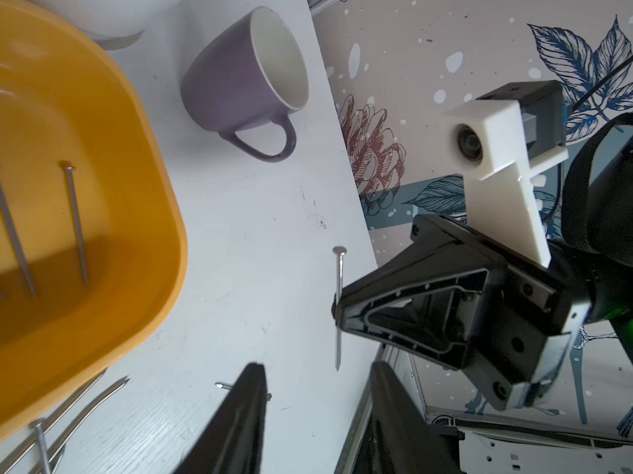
Query: How deep is the storage box at (170, 235) relative to the fingertips, in the gripper's pointing direction? Answer in centimeters. Number only.
Result: 9.3
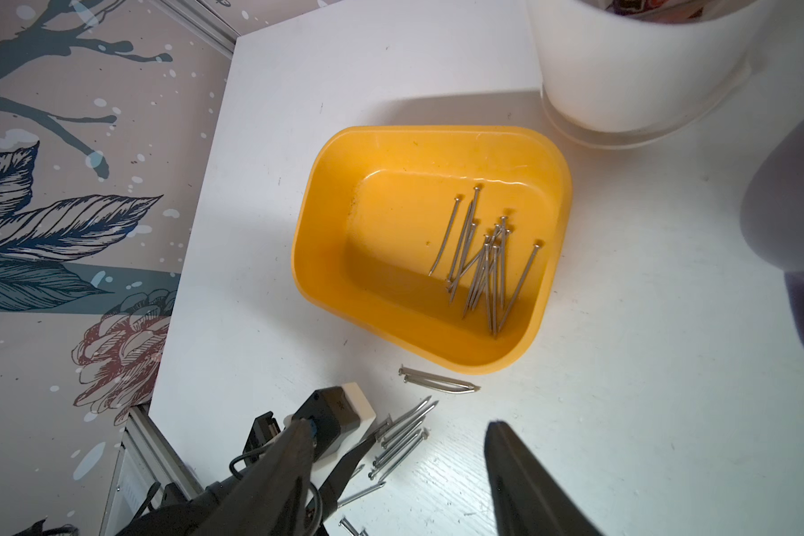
Query: How deep is the white cutlery holder at (640, 70) relative to the fingertips, in the gripper's pointing direction? Answer in centimeters. Number only.
Result: 11.6
